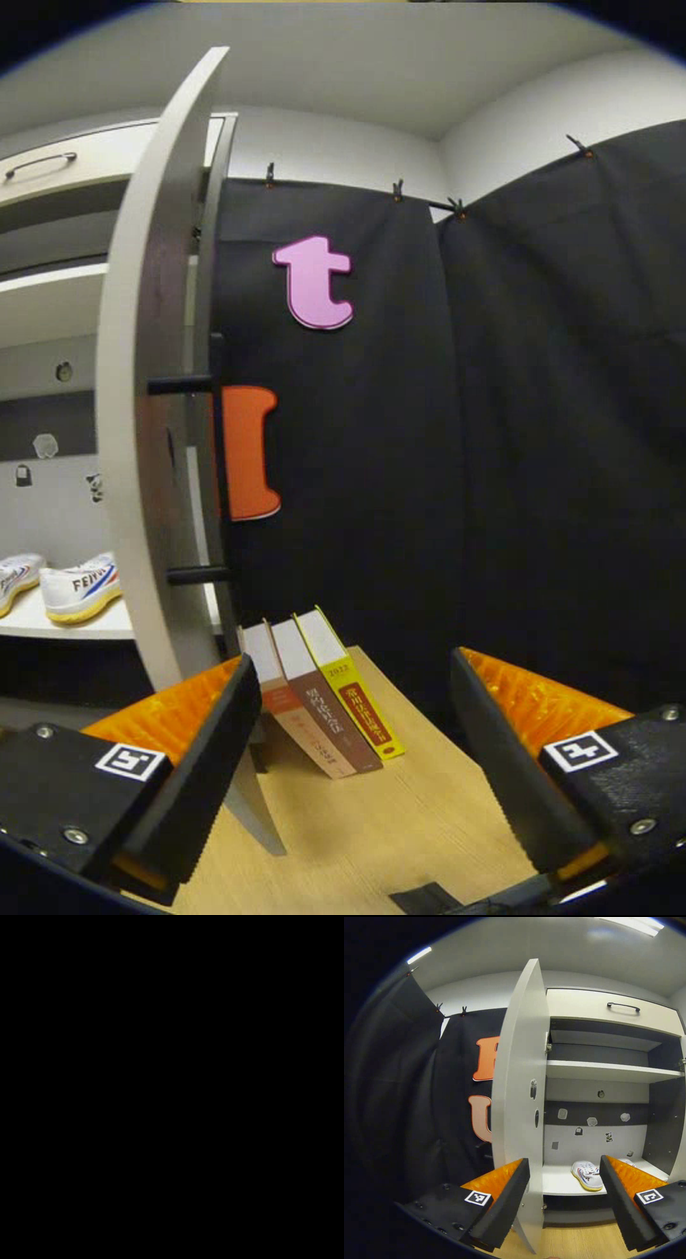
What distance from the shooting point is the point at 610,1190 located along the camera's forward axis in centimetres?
7.4

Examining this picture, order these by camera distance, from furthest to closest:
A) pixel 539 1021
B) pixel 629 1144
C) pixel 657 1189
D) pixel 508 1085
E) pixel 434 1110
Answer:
pixel 434 1110
pixel 629 1144
pixel 539 1021
pixel 508 1085
pixel 657 1189

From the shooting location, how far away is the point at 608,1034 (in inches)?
17.55

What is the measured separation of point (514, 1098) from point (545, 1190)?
43.9 centimetres

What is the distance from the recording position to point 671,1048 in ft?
1.06

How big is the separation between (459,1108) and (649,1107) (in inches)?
40.93

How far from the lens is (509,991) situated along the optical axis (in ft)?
3.83

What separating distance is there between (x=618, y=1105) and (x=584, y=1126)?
0.20 metres

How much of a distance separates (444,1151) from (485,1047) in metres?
0.76

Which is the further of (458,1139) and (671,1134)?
(458,1139)

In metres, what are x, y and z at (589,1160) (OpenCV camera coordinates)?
(0.324, 0.401, 0.585)

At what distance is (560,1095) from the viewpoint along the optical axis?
642 mm

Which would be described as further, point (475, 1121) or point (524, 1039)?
point (475, 1121)

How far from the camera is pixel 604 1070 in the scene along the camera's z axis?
15.46 inches

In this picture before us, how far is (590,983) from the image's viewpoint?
3.455 ft

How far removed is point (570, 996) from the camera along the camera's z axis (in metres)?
0.40

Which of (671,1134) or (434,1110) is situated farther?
(434,1110)

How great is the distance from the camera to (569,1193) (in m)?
0.36

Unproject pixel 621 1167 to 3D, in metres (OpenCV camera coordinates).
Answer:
(0.084, 0.080, 0.090)

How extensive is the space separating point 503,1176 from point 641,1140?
752 mm

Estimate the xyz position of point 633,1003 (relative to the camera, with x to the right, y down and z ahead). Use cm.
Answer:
(37.3, -34.8, 32.7)

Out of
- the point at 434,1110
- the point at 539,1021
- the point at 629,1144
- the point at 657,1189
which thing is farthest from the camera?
the point at 434,1110

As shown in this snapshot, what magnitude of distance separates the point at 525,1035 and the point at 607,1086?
54.6 centimetres
